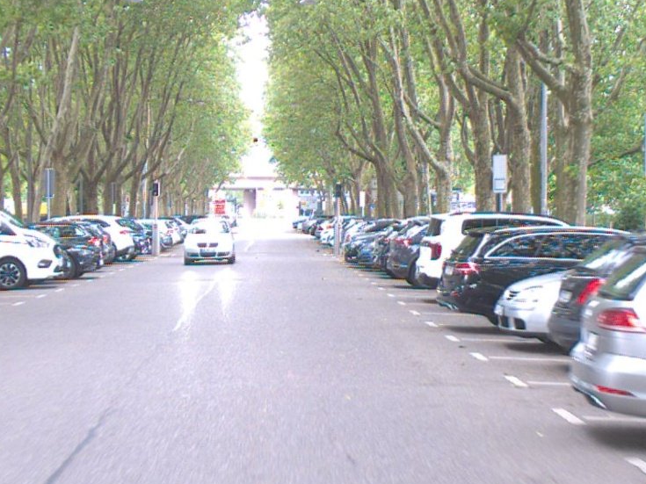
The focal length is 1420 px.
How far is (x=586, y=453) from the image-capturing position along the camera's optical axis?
9.46 metres

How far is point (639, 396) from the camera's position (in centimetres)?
957

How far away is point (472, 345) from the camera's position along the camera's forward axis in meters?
17.8

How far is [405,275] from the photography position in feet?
106

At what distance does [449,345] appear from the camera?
692 inches

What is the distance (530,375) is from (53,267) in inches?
754

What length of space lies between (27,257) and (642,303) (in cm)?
2361

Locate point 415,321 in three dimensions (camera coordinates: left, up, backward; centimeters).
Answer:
(-141, -116, -2177)

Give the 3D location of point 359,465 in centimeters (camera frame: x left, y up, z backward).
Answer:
(-23, -133, -890)

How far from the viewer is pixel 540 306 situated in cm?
1715

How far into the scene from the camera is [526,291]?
17451mm

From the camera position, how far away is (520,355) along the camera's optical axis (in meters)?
16.6

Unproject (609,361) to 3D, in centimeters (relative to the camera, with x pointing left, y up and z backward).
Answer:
(-197, -78, -979)

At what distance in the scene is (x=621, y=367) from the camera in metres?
9.62
